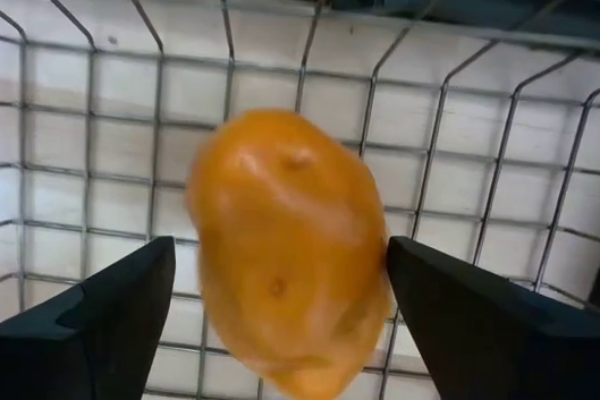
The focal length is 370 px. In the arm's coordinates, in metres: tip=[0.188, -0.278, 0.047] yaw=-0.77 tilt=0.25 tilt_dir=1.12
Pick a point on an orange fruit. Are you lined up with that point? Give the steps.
Orange fruit: pixel (285, 247)
Where the gripper would land: (292, 256)
Error right in the picture ≈ -0.002 m
Error up in the picture ≈ 0.005 m
Picture right, in the arm's axes = (cos(yaw), sin(yaw)) = (cos(-0.77), sin(-0.77)) = (0.718, -0.696)
Picture up, in the arm's axes = (-sin(yaw), cos(yaw)) = (0.696, 0.718)
Move = error right × picture right + error up × picture up = -0.002 × (0.718, -0.696) + 0.005 × (0.696, 0.718) = (0.002, 0.005) m
Goal = tip + move = (0.188, -0.278) + (0.002, 0.005) = (0.190, -0.273) m
Distance to move = √(0.002² + 0.005²) = 0.005 m
Lined up (within 0.02 m)? 0.005 < 0.02, so yes
